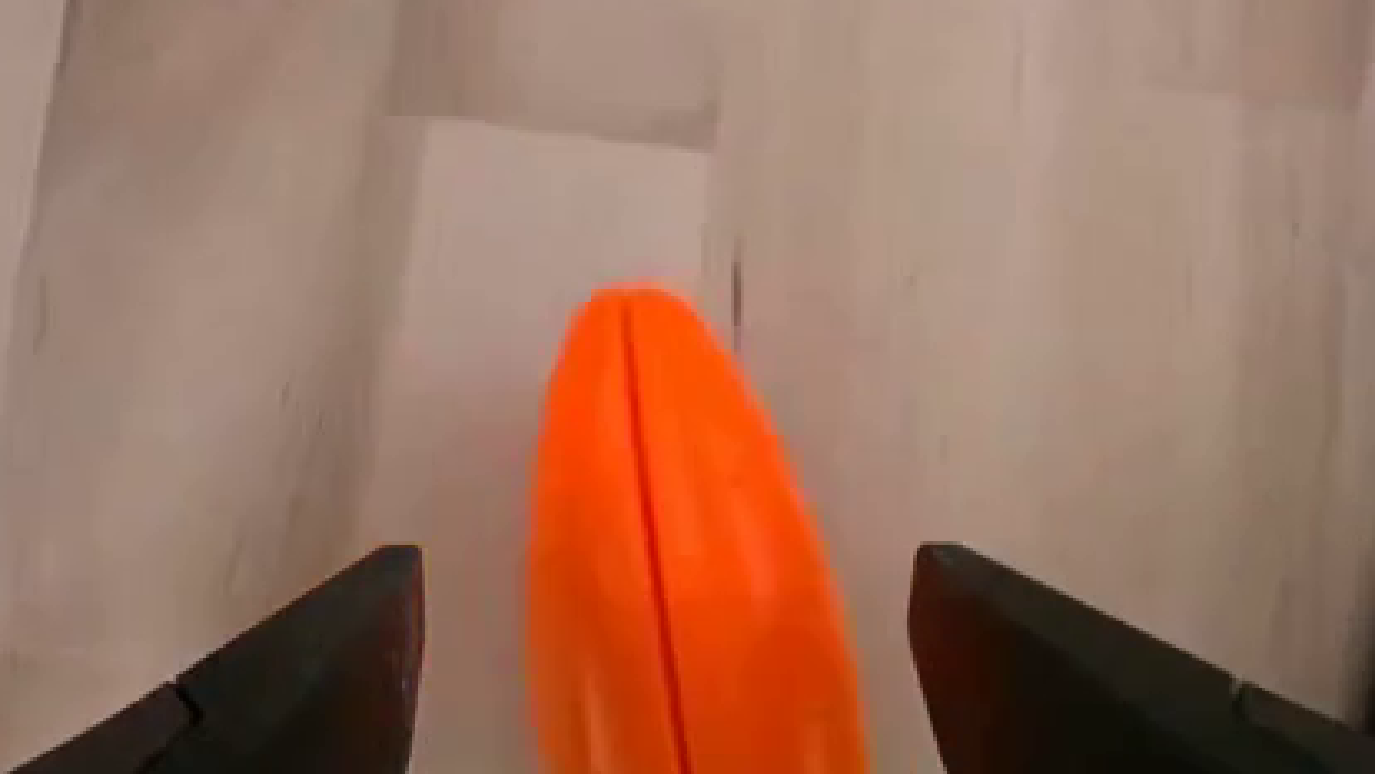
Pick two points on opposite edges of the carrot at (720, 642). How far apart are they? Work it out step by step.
Actual size ≈ 3.7 cm
Edges: (525, 664), (846, 628)
Apparent size = √((846 − 525)² + (664 − 628)²) = 323 px
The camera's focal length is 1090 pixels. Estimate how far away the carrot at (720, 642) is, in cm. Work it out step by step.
Depth = focal length × actual size / apparent size = 1090 × 3.7 / 323 = 12.5 cm
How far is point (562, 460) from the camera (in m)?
0.13
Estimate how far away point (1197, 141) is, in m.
0.15
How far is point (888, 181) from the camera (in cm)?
14.9
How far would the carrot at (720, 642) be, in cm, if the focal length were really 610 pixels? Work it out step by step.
Depth = focal length × actual size / apparent size = 610 × 3.7 / 323 = 7.0 cm
